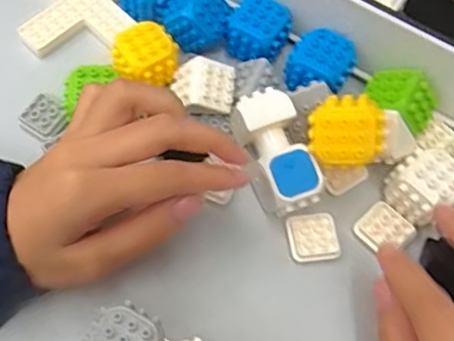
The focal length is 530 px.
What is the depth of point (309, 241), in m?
0.30
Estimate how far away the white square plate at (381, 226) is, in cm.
30.3
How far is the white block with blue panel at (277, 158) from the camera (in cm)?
30.4
